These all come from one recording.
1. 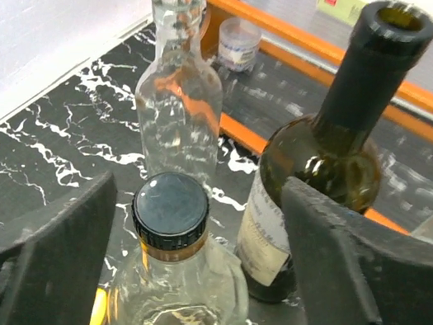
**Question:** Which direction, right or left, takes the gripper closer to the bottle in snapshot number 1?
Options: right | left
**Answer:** right

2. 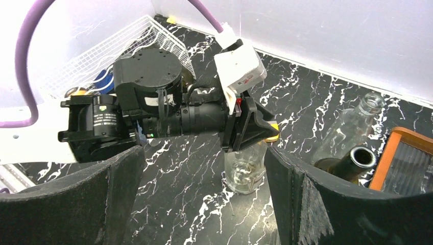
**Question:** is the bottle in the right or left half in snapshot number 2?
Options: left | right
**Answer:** right

